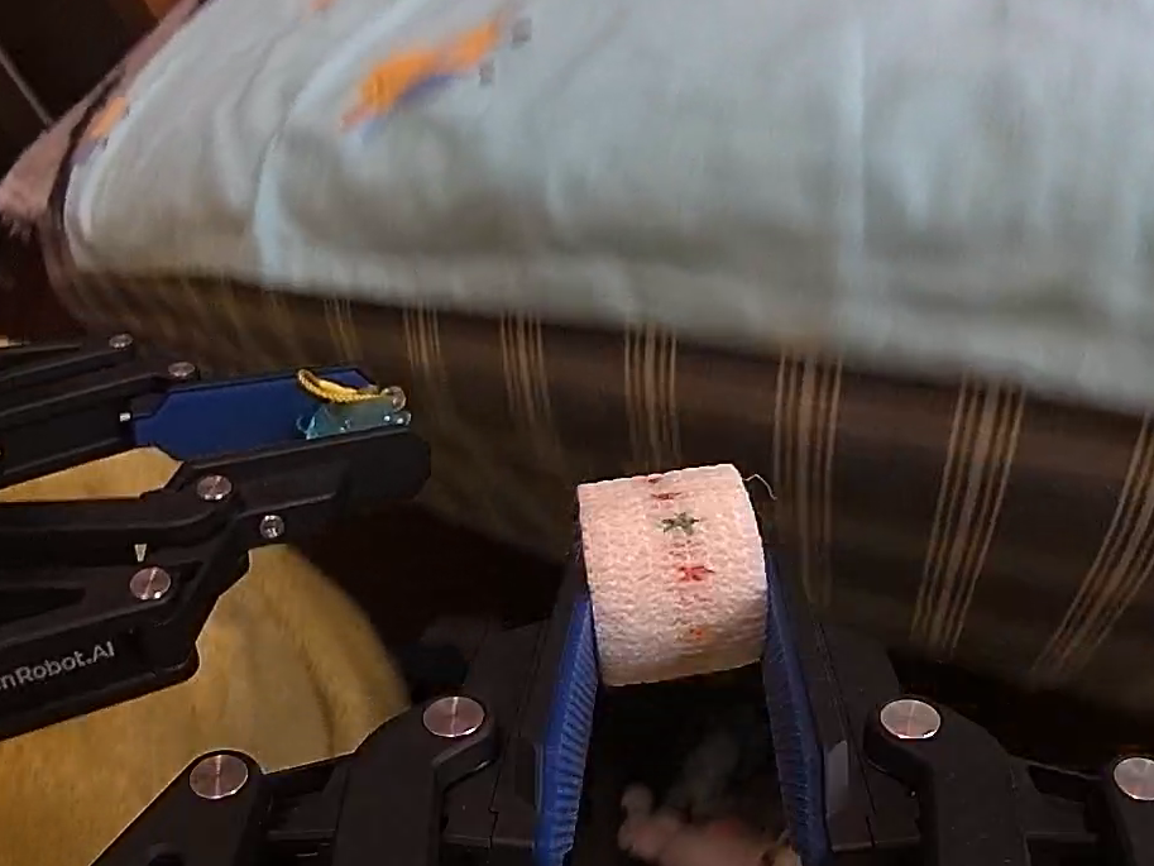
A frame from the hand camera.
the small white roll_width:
2.5 cm.
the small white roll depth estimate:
10.7 cm.
